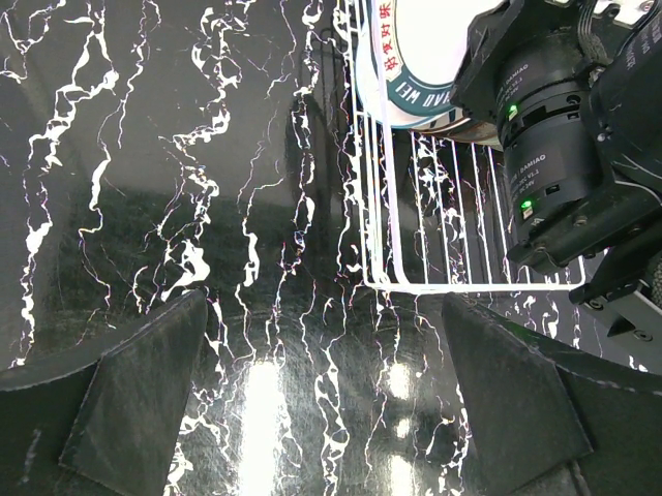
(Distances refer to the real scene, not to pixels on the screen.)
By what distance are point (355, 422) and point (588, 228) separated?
0.293m

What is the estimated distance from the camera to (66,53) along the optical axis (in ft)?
1.207

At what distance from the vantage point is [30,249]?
32.4 centimetres

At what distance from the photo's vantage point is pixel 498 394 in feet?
0.337

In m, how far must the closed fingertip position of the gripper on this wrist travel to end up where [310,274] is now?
0.260

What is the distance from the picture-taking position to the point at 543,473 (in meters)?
0.081

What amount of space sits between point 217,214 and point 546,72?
292mm

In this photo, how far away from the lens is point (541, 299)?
1.692 feet

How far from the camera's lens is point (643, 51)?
138 mm

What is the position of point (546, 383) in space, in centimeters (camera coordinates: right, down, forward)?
(4.3, 2.6, 8.0)

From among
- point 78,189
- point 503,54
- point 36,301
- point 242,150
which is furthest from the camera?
point 242,150

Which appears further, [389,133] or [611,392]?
[389,133]

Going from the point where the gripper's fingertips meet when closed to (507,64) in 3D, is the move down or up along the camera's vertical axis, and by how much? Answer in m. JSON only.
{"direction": "up", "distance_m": 0.123}

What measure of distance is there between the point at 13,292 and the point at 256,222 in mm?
204

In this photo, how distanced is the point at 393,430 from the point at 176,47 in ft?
1.471

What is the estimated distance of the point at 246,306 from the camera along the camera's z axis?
1.239ft

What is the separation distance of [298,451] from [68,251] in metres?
0.265

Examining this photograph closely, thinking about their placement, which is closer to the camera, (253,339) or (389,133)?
(389,133)

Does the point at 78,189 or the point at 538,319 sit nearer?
the point at 78,189

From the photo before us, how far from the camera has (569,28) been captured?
20.5 cm

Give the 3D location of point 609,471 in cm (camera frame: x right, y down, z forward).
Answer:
(4.5, 3.6, 6.5)

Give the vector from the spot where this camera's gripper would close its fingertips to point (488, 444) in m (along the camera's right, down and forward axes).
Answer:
(0.044, 0.033, -0.041)

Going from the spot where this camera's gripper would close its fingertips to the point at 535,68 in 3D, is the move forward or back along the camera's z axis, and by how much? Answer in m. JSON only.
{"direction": "forward", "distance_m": 0.055}

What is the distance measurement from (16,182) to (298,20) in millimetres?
341

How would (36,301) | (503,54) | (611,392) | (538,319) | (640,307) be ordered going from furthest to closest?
(538,319) > (36,301) > (503,54) > (640,307) > (611,392)

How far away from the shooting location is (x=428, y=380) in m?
0.430

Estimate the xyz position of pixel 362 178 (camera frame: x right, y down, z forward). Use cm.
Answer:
(3.4, -8.3, 45.6)
